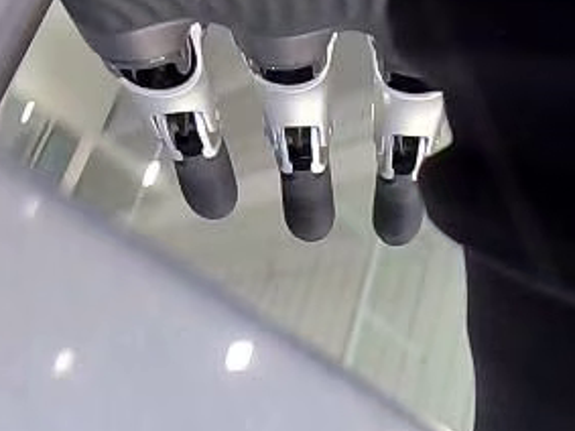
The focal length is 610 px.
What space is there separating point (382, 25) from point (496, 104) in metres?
0.03

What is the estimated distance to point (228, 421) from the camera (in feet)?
0.89

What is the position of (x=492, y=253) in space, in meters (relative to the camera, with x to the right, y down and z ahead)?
(0.020, 0.003, 0.059)

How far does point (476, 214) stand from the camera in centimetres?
6.0

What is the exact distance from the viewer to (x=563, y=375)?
5.9 cm

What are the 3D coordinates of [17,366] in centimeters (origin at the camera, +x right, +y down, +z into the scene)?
(-8.6, 5.1, 21.8)

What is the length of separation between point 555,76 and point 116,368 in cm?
21.9

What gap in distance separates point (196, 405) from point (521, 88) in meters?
0.23

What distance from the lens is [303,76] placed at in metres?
0.17

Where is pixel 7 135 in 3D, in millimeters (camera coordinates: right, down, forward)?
(-89, -24, 233)

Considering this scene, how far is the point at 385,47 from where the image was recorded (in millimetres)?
85

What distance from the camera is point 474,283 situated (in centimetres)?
7.4

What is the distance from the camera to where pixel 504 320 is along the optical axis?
63 mm

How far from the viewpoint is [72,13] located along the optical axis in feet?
0.37

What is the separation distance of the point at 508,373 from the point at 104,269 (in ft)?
0.66

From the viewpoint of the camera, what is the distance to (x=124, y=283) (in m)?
0.25
